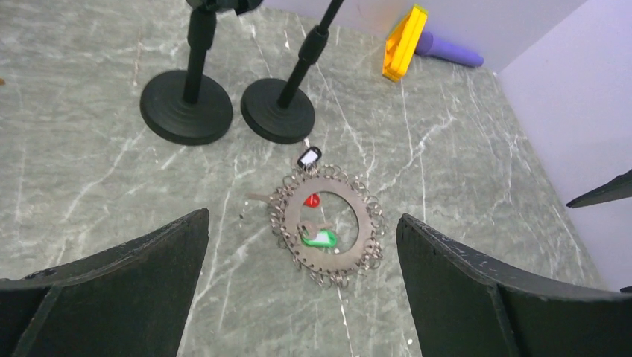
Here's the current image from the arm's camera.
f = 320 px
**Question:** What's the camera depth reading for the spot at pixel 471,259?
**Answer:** 3.6in.

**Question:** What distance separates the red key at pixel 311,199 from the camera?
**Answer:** 16.8in.

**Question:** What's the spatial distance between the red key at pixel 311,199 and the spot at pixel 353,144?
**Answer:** 5.2in.

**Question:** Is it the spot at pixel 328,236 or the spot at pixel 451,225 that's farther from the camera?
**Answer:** The spot at pixel 451,225.

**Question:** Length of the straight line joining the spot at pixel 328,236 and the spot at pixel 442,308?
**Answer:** 12.5in.

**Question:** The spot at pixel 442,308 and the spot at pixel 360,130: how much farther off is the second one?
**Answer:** 17.1in.

